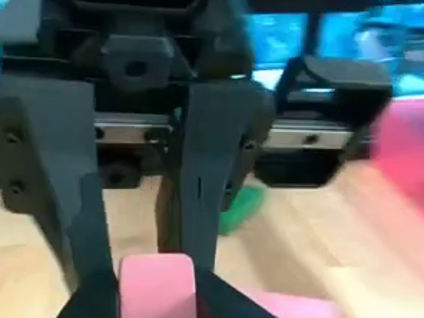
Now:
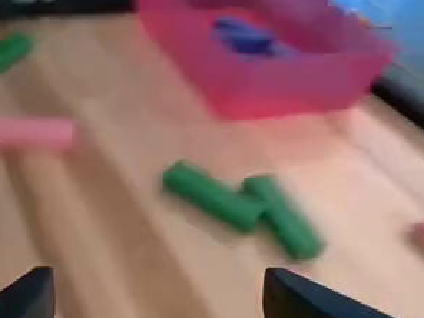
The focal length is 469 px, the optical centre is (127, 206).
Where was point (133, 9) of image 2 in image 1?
[370, 157]
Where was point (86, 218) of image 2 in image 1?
out of view
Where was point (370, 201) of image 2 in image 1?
out of view
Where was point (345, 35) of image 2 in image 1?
out of view
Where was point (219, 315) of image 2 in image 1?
out of view
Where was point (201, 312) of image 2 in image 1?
out of view
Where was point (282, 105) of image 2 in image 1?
out of view
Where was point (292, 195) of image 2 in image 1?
out of view
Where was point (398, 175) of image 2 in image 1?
out of view
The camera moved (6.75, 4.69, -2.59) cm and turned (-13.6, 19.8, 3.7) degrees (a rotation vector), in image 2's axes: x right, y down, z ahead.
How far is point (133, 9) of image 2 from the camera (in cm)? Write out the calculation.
Same point in image 1: (370, 157)
Lens distortion: small
With the camera's turn undone = (370, 157) rotated by (13.6, -19.8, -3.7) degrees = (190, 40)
Disparity in x = 190 - 133 = 57 px
Pixels from centre = 190 - 127 = 63 px
Depth = (focal length * move right - pixels from centre * move ahead) / disparity = (469 * 6.75 - 63 * (-2.59)) / 57 = (3165.75 - (-163.17)) / 57 = 3328.92 / 57 = 58.4 cm
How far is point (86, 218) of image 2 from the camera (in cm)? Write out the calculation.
Same point in image 1: out of view, so can't triangulate
Estimated depth ≈ 32.1 cm
